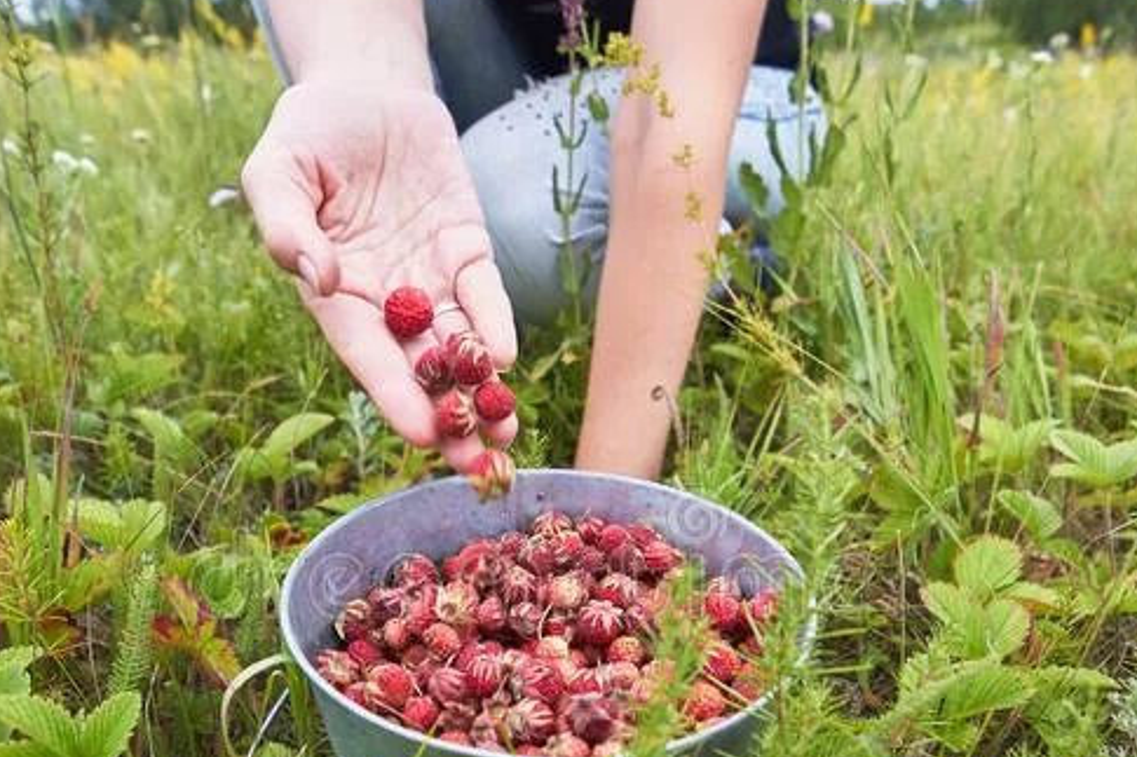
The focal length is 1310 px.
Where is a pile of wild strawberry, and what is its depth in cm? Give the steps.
Location: (540, 638)
Edge pixels: (315, 657), (774, 610)
Size in pixels = √((774 - 315)² + (657 - 610)²) = 461 px
Physical size ≈ 18.8 cm
Depth = focal length × physical size / size in pixels = 1310 × 18.8 / 461 = 53.4 cm
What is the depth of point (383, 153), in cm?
71.3
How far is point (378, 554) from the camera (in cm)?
57.5
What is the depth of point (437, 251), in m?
0.699
